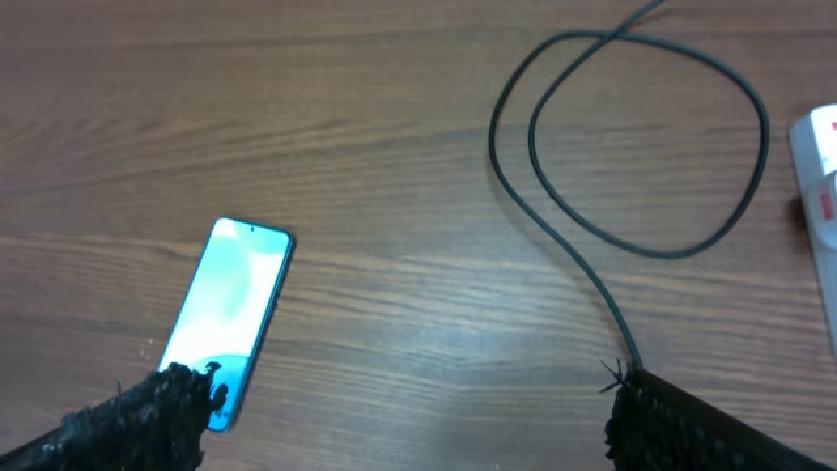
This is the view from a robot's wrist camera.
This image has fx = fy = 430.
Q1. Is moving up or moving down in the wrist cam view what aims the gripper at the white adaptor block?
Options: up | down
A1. up

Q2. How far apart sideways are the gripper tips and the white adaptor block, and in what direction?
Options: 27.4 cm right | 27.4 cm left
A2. 27.4 cm right

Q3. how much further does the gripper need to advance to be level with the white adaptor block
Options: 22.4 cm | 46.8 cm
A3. 22.4 cm

